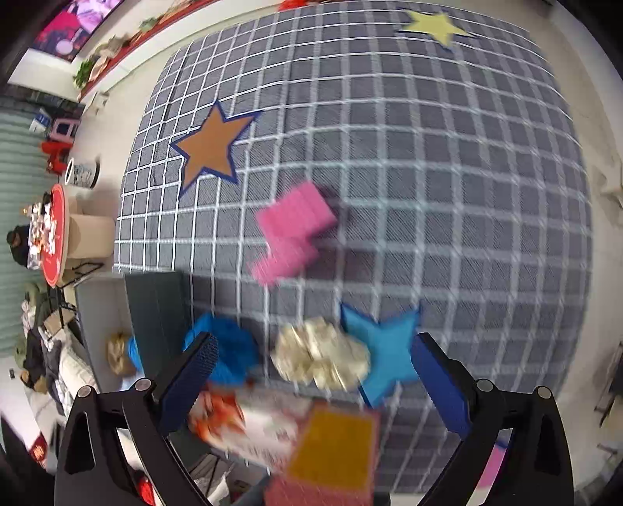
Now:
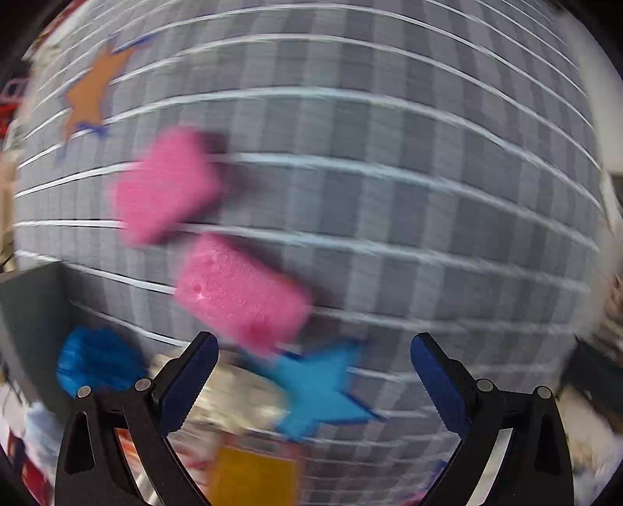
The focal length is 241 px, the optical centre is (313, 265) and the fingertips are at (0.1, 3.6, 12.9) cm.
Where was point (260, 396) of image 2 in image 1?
[355, 351]
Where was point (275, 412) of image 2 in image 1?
[364, 369]
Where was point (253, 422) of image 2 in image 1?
[347, 378]
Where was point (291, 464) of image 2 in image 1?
[372, 419]
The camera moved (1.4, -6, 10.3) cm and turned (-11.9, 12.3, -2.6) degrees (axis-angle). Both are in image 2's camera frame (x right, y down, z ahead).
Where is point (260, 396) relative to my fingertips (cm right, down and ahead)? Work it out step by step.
Match in image 1: (355, 351)
Lens distortion: too large to triangulate
Estimated depth ≈ 15.2 cm
Right of the camera ≈ -3.9 cm
Down from the camera ≈ 9.4 cm
From the fingertips = (right, down, depth) - fingertips = (-3.9, 9.4, 15.2) - (0.1, 3.6, 12.9) = (-4.0, 5.8, 2.3) cm
Would closing now pinch that exact spot? no
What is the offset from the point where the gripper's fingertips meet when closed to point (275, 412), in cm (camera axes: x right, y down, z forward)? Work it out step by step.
Match in image 1: (364, 369)
Lens distortion: too large to triangulate
Estimated depth ≈ 16.6 cm
Right of the camera ≈ -3.1 cm
Down from the camera ≈ 11.8 cm
From the fingertips = (right, down, depth) - fingertips = (-3.1, 11.8, 16.6) - (0.1, 3.6, 12.9) = (-3.2, 8.2, 3.7) cm
Would closing now pinch that exact spot? no
